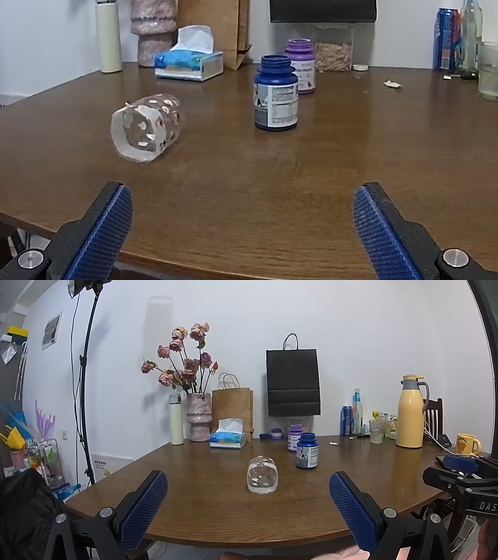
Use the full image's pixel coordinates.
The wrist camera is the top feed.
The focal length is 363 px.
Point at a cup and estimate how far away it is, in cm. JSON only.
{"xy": [147, 127], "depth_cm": 40.3}
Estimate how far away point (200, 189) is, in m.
0.350
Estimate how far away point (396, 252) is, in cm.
7.6
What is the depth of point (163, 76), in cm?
84.1
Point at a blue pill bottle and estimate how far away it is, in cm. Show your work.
Location: (275, 94)
Edge pixels: (252, 93), (297, 93)
Size in the image = 297 − 252 = 45 px
Real size ≈ 6.2 cm
Distance from the camera = focal length × real size ÷ size in the image = 363 × 6.2 ÷ 45 = 50.0 cm
